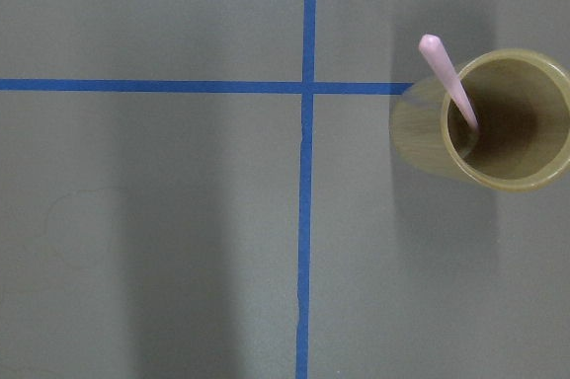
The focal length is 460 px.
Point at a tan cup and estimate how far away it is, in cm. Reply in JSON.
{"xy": [518, 88], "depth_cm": 29.9}
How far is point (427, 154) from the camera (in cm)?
30.6
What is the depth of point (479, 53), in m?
0.381
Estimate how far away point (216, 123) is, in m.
0.394
